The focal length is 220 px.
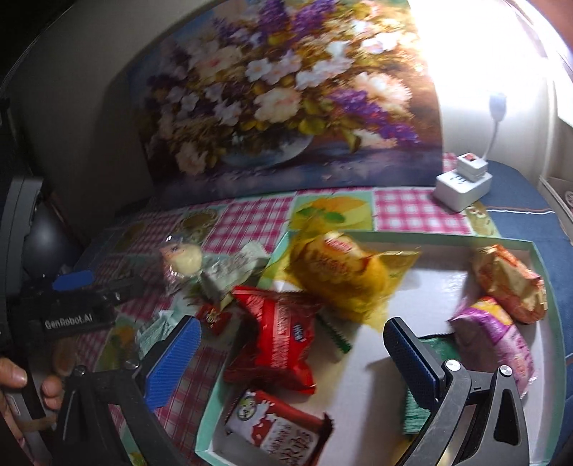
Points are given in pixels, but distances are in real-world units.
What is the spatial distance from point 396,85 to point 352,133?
4.05 inches

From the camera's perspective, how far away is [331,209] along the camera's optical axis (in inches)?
11.60

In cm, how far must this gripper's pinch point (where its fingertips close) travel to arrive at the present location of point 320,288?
3.4

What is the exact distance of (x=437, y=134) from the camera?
0.752 ft

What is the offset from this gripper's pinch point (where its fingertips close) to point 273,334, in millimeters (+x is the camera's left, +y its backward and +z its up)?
(12, -12, -19)

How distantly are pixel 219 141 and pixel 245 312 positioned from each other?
31.3cm

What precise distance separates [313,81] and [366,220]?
21.5 centimetres

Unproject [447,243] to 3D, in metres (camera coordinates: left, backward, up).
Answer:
(-0.155, -0.178, 0.008)

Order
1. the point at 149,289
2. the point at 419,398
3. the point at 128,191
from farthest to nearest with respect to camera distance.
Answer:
the point at 128,191, the point at 149,289, the point at 419,398

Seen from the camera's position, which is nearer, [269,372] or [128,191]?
[269,372]

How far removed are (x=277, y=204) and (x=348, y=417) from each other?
0.970ft

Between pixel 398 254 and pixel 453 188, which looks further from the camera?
pixel 453 188

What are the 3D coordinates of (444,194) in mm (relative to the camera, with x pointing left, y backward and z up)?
(-206, -234, 77)

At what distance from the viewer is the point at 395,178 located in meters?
0.288

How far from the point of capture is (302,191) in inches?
13.61

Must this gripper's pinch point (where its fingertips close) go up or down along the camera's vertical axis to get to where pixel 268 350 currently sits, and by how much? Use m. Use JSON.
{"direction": "down", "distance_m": 0.028}

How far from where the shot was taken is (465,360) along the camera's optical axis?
10.6cm

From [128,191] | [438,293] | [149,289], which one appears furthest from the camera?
[128,191]

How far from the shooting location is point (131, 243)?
1.390ft

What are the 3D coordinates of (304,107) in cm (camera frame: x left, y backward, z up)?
(-2.1, -27.2, 21.1)

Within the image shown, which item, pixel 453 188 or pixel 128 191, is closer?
pixel 453 188

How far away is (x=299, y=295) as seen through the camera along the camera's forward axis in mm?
172

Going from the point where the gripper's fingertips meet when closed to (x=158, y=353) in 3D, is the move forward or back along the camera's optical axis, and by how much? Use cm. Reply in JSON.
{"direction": "back", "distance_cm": 5.9}

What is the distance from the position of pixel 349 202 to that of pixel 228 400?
277mm

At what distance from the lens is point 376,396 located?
0.129 m

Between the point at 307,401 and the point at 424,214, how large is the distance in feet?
0.812

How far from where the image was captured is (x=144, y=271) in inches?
12.86
